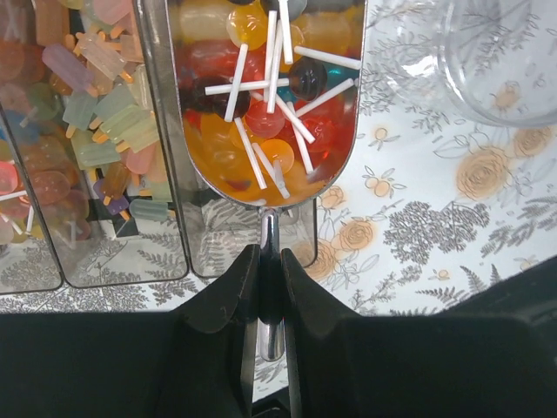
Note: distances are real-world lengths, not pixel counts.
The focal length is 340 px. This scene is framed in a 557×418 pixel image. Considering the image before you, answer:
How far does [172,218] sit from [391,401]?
249 mm

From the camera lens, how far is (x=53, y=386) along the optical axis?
0.098 feet

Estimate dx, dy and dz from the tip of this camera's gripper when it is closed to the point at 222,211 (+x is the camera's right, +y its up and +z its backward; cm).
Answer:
(-3.6, 1.9, -11.2)

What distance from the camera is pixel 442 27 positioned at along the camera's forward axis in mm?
217

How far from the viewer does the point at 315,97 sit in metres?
0.12

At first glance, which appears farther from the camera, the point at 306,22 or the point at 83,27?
the point at 83,27

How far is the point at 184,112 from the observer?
0.380ft

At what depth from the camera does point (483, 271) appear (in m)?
0.29

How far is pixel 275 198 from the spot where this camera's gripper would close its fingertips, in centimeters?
3.3

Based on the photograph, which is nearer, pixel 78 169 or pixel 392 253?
pixel 78 169

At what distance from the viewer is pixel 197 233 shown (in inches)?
10.53

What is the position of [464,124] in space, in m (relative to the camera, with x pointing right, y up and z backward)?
(0.138, 0.063, -0.243)

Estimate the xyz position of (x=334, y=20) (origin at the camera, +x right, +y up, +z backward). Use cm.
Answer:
(2.0, 6.2, -10.9)

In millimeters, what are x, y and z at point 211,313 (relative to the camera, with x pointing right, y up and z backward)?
(-13, -23, -77)

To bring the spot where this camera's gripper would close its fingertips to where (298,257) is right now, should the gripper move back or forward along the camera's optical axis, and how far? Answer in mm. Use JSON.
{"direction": "forward", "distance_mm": 132}

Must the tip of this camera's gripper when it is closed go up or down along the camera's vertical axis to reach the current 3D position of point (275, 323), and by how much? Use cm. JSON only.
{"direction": "down", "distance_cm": 2.1}

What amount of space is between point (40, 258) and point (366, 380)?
0.31 meters

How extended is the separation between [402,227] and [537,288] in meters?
0.15

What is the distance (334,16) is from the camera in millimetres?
109

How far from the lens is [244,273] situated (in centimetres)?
10.8

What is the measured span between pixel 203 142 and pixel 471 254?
0.26 m

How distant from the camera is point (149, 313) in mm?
35

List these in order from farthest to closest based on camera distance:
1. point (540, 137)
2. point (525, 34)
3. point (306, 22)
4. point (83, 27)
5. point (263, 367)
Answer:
point (263, 367)
point (540, 137)
point (525, 34)
point (83, 27)
point (306, 22)

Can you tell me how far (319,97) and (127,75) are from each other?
0.485 feet

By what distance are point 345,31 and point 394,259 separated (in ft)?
0.71

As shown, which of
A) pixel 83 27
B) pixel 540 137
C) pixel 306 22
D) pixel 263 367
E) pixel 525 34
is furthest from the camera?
pixel 263 367
